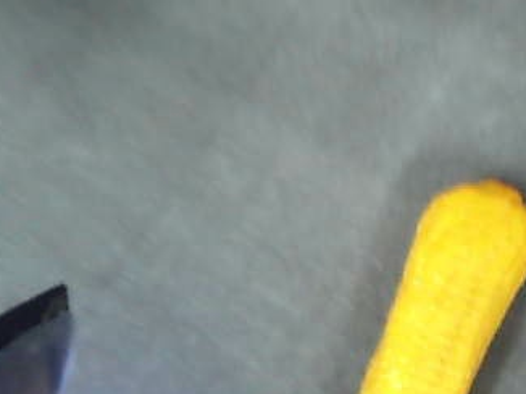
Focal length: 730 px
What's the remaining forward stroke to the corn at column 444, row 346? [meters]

0.11 m

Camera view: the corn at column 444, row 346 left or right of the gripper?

Right

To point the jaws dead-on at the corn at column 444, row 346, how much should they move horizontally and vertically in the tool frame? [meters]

Right 0.05 m, then down 0.08 m

